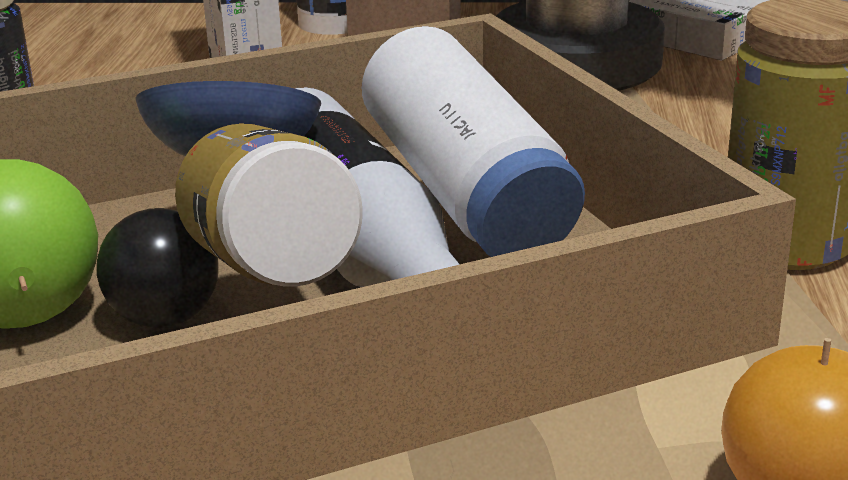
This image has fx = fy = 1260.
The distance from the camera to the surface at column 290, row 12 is 105.5 centimeters.
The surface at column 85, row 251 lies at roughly 58.6 centimeters from the camera.
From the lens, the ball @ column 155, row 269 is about 56.8 centimeters away.
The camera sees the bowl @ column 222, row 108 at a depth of 59.9 centimeters.
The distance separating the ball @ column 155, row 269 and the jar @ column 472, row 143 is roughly 15.5 centimeters.
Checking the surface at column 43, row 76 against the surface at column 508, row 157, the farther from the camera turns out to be the surface at column 43, row 76.
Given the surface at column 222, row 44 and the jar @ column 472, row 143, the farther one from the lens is the surface at column 222, row 44.
